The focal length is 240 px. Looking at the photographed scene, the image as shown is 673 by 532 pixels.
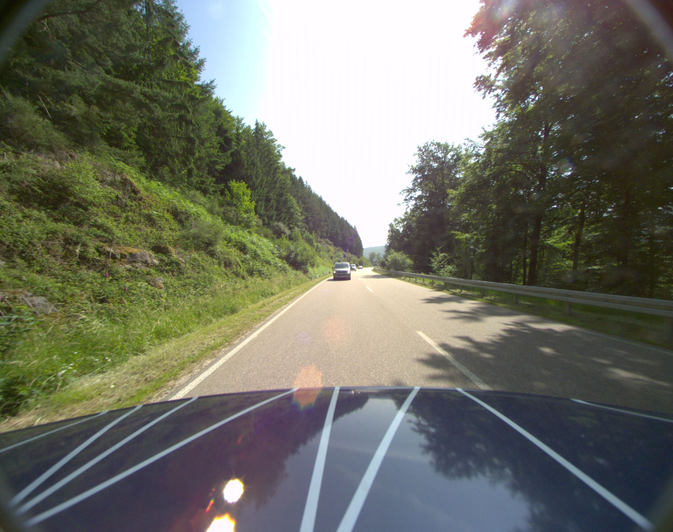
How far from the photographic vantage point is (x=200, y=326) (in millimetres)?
7600

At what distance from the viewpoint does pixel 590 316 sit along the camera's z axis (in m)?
7.27

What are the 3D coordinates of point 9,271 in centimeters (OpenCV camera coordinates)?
(-834, 8, 601)

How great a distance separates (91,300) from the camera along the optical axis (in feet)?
20.7

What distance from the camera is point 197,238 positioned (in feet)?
44.5

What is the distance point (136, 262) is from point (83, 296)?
3034 millimetres

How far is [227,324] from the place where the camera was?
725 cm

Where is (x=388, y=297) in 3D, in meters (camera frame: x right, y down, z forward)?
(2.56, 1.45, 11.85)

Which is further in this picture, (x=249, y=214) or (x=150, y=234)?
(x=249, y=214)

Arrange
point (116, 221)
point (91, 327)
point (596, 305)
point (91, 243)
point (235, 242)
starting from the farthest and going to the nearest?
point (235, 242), point (116, 221), point (91, 243), point (596, 305), point (91, 327)

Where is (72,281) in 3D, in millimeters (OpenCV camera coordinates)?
(-8069, 389, 7194)

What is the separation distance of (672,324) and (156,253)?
16.3 metres

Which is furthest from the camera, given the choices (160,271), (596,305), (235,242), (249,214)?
(249,214)

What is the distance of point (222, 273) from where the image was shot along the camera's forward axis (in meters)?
15.1

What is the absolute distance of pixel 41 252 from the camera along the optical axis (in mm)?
7088

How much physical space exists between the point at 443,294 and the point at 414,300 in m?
2.89

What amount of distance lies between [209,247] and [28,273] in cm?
1021

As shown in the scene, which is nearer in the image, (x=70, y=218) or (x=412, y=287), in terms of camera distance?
(x=70, y=218)

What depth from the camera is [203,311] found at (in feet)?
27.0

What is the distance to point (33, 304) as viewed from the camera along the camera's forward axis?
17.3 ft

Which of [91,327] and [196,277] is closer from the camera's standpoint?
[91,327]

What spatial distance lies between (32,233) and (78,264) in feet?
4.29

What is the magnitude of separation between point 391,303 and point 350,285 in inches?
354
